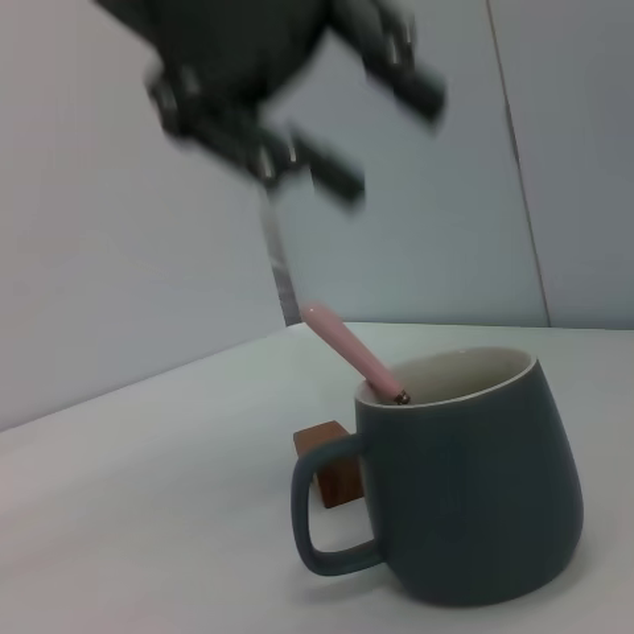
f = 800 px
(1) Looking at the picture, what's the actual width of the cup? Report lengths in centimeters.
Solution: 11.9 cm
